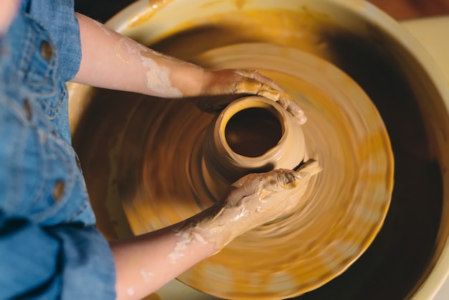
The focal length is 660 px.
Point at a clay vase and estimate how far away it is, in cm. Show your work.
Location: (249, 142)
Edges: (201, 166), (298, 120)
Apparent size = √((298 - 201)² + (166 - 120)²) = 107 px
True size ≈ 12.5 cm
Depth = focal length × true size / apparent size = 660 × 12.5 / 107 = 77.1 cm
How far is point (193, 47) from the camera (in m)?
0.97
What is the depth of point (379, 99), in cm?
92.7
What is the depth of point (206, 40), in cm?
97.8
